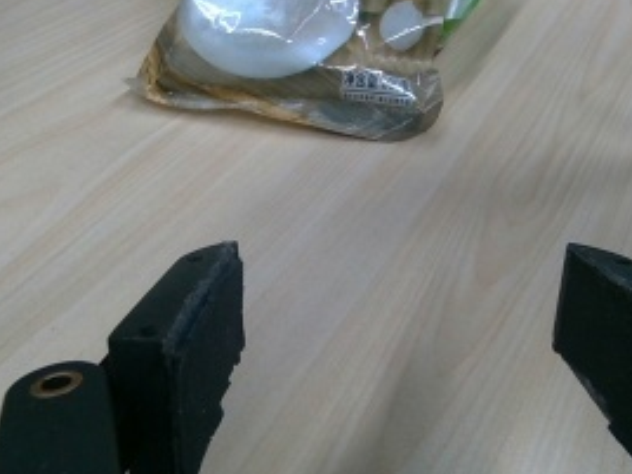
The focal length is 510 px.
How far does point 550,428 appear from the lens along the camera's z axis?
0.160 m

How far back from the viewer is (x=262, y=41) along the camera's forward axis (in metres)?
0.238

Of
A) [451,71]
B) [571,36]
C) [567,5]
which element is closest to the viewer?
[451,71]

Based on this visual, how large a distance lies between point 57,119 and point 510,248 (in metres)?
0.212

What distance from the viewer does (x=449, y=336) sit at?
0.593ft

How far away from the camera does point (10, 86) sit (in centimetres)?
26.0

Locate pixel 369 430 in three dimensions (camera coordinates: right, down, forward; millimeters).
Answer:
(17, 61, 159)

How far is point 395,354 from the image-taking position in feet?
0.577

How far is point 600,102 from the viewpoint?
0.276 meters

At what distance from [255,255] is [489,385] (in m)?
0.098

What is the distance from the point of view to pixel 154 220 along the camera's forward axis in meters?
0.211

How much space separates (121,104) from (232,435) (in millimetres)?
171

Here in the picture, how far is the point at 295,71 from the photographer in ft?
0.783

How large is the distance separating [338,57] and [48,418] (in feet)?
0.683

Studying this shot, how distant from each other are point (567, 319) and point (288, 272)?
114mm

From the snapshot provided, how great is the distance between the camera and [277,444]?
0.156 m

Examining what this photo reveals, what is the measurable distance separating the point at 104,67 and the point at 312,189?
0.445 ft

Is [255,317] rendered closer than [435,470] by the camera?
No

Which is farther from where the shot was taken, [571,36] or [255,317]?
[571,36]

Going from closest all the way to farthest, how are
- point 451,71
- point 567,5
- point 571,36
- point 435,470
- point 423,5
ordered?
1. point 435,470
2. point 423,5
3. point 451,71
4. point 571,36
5. point 567,5

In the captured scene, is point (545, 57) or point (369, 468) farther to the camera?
point (545, 57)

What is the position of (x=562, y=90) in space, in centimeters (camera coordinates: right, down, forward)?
(14.0, -8.3, 28.1)

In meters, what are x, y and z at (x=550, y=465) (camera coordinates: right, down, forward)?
(0.073, 0.072, 0.153)
